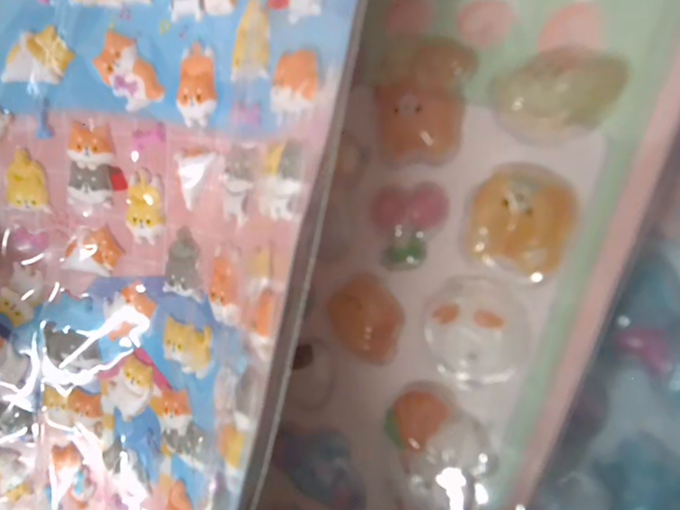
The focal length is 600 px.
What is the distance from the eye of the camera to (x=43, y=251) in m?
0.114

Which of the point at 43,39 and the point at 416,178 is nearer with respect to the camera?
the point at 416,178

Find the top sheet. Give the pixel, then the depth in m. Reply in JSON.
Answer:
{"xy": [128, 129], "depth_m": 0.105}

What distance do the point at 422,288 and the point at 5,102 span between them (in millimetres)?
86

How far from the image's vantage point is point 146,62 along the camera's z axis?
0.101 meters

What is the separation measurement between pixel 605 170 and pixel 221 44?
56 mm

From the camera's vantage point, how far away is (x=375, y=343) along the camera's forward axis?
0.094m

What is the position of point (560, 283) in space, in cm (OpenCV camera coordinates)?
(2.5, 0.3, 7.8)

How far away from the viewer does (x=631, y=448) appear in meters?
0.079

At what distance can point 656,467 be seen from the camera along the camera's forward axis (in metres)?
0.078

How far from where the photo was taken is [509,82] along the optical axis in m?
0.077

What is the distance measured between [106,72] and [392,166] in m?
0.055

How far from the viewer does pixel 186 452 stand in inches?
4.41

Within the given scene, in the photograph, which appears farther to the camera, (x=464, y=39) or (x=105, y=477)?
(x=105, y=477)

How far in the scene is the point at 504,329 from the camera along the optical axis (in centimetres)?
8.3

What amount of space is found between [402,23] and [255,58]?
22 mm

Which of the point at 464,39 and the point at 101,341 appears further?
the point at 101,341

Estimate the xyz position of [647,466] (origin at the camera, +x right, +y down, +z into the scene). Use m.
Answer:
(0.034, 0.023, 0.078)
